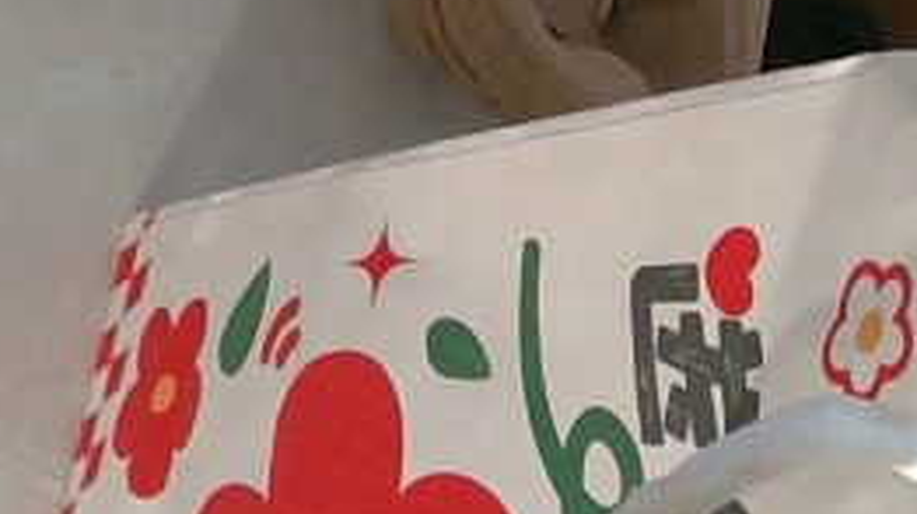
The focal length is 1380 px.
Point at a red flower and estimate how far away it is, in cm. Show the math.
Pixel: (152, 428)
Edges: (133, 495), (190, 304)
Apparent size = sqrt((190 - 133)^2 + (495 - 304)^2) = 199 px
Actual size ≈ 4.4 cm
Distance = focal length * actual size / apparent size = 1380 * 4.4 / 199 = 30.5 cm
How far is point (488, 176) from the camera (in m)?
0.239
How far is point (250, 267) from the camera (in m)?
0.298
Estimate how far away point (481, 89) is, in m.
0.395
